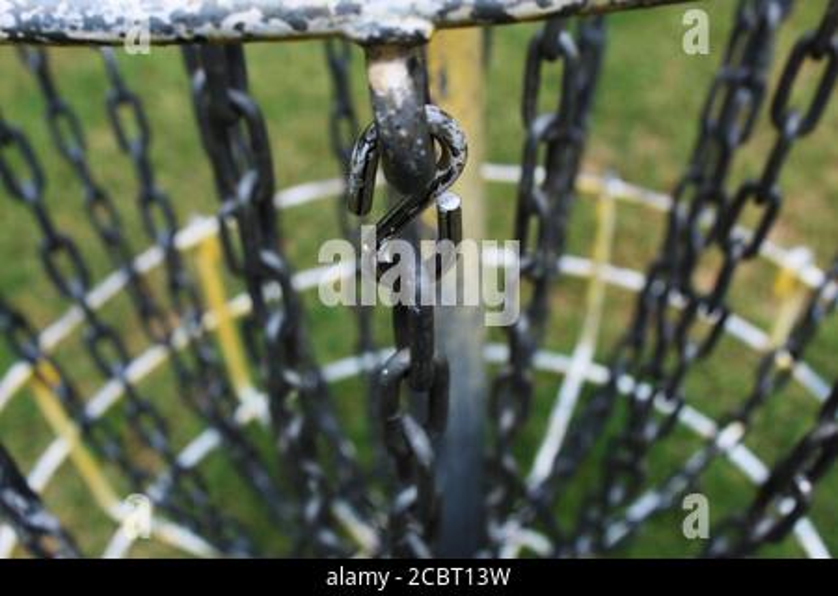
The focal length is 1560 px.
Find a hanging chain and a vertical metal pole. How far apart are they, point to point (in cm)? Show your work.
Hanging chain: pixel (540, 224), depth: about 91.3 cm
Vertical metal pole: pixel (462, 319), depth: about 106.6 cm
Difference in the image plane: about 7.1 cm
Depth difference = 106.6 - 91.3 = 15.3 cm
Total distance = sqrt(difference in the image plane^2 + depth difference^2) = sqrt(7.1^2 + 15.3^2) = 16.9 cm
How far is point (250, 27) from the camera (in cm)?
68.1
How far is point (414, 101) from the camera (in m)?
0.674
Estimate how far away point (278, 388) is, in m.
0.974
